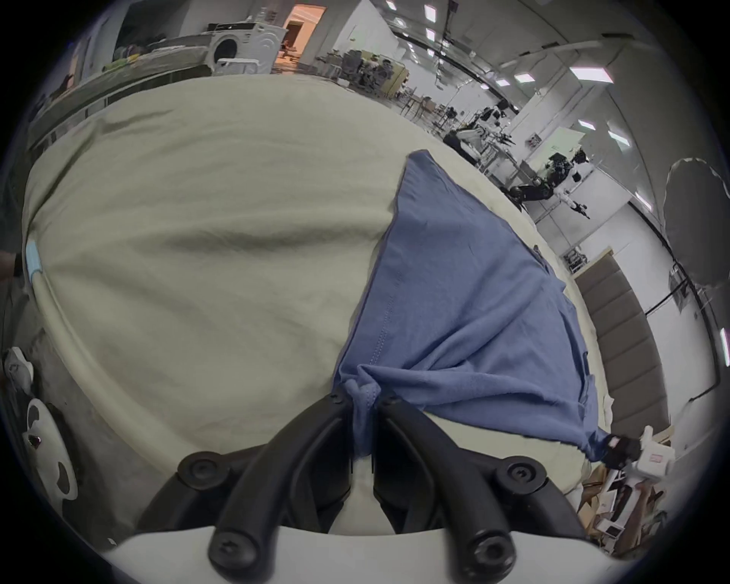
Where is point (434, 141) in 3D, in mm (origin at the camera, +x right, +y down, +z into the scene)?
(261, -577, 662)

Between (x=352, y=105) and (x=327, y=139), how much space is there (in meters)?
0.387

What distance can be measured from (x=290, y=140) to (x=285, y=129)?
3.4 centimetres

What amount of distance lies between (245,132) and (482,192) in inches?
23.49

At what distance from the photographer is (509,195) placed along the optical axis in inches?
80.47

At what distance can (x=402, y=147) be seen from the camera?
36.7 centimetres

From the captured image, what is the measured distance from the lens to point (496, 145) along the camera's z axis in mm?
2533

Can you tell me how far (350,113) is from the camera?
1.256ft

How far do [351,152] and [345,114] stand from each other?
0.750ft

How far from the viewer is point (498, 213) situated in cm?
46.8

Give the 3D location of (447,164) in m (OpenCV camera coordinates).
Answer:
(0.219, -0.341, 0.481)

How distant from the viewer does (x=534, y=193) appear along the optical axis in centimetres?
188.5

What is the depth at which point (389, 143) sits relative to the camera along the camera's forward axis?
0.345m

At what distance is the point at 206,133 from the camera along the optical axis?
148 mm

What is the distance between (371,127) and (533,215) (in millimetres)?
3913

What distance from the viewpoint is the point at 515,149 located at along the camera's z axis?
12.560 ft

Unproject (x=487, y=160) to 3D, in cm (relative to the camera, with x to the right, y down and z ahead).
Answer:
(232.9, -253.1, 318.7)

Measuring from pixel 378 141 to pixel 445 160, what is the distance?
30.0 cm
